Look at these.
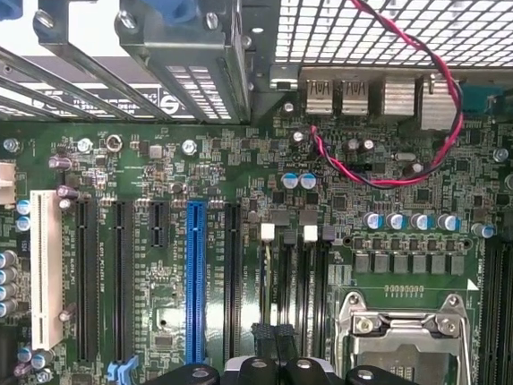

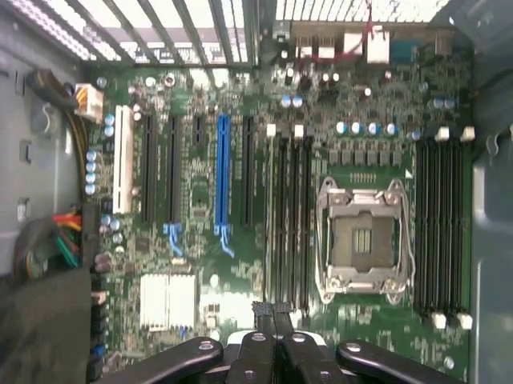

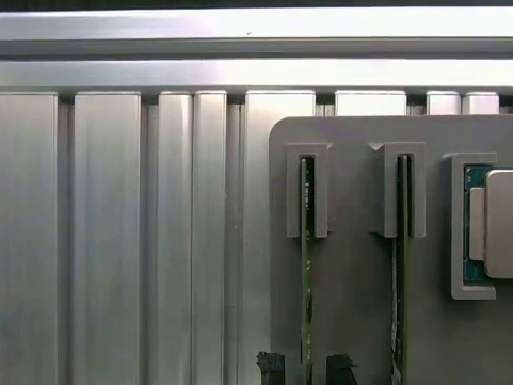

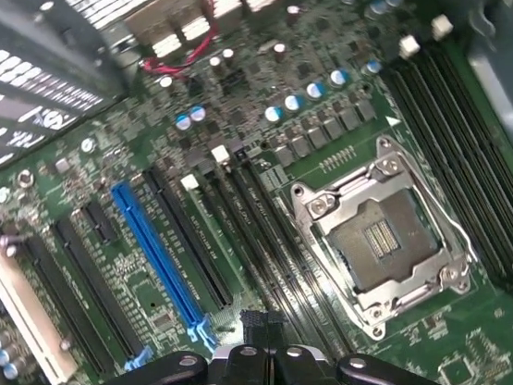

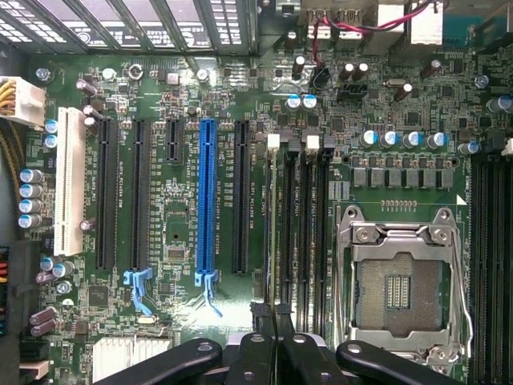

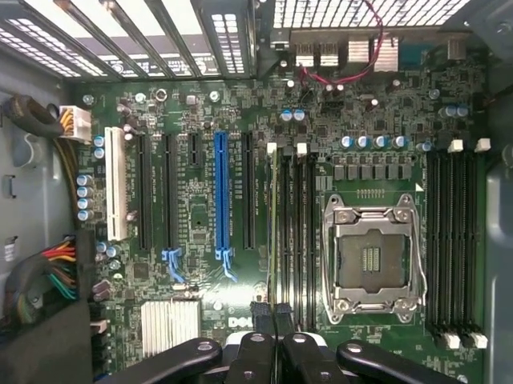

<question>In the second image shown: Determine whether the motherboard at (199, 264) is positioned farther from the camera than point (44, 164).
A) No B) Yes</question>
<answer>B)</answer>
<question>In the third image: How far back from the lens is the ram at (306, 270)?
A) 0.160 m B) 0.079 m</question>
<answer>A)</answer>
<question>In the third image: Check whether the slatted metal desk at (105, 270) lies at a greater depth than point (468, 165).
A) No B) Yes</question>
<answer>B)</answer>
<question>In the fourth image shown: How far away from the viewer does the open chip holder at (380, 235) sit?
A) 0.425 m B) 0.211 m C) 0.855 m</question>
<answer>B)</answer>
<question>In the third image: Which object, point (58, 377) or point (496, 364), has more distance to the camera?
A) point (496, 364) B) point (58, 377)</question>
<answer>B)</answer>
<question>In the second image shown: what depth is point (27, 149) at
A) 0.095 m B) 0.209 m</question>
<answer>B)</answer>
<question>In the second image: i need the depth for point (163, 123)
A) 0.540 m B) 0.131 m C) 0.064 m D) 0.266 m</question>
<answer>D)</answer>
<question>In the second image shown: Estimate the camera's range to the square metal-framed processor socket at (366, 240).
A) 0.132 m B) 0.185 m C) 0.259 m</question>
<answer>C)</answer>
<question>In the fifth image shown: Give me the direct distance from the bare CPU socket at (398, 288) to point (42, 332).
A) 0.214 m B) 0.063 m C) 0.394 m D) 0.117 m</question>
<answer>A)</answer>
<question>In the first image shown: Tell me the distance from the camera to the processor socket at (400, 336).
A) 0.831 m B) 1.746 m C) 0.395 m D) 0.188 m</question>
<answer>D)</answer>
